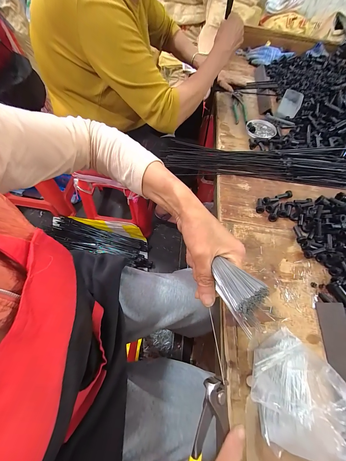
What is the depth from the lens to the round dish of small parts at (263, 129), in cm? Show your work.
Edges: (246, 129), (276, 129)
Physical size across the view ≈ 9.3 cm
Size in pixels = 276 - 246 = 30 px
Focal length ≈ 200 px
Depth = focal length · physical size / size in pixels = 200 · 9.3 / 30 = 62.0 cm
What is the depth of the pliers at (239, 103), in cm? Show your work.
Edges: (237, 90), (245, 124)
Physical size across the view ≈ 11.2 cm
Size in pixels = √((245 - 237)² + (124 - 90)²) = 35 px
Depth = focal length · physical size / size in pixels = 200 · 11.2 / 35 = 64.0 cm
